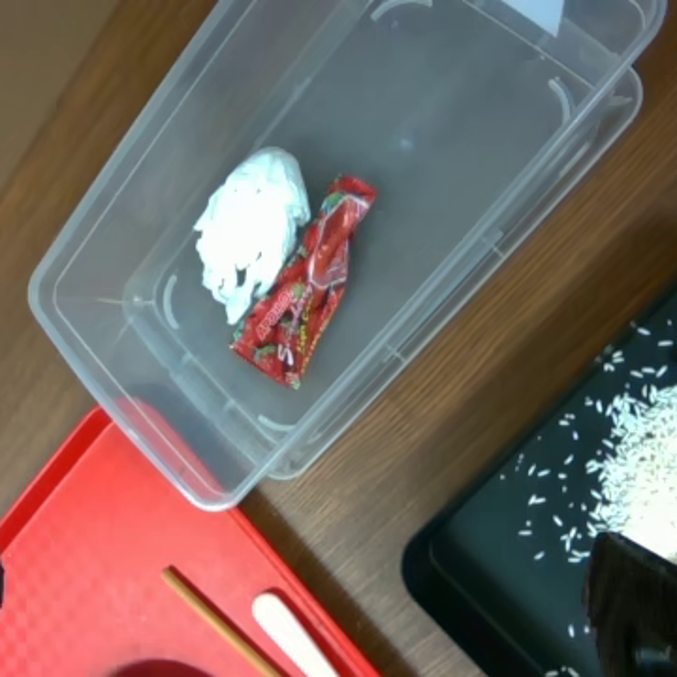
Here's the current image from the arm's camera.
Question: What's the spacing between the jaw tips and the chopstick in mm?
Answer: Straight-line range from the fingertips to the chopstick: 362 mm.

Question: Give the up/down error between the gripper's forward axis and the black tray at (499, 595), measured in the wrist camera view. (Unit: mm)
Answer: In the gripper's frame, the black tray sits relative to its pointing line, up or down, at 213 mm down.

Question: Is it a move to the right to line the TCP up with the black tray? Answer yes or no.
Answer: yes

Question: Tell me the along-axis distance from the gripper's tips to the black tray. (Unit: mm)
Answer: The remaining forward travel before the fingers are even with the black tray is 189 mm.

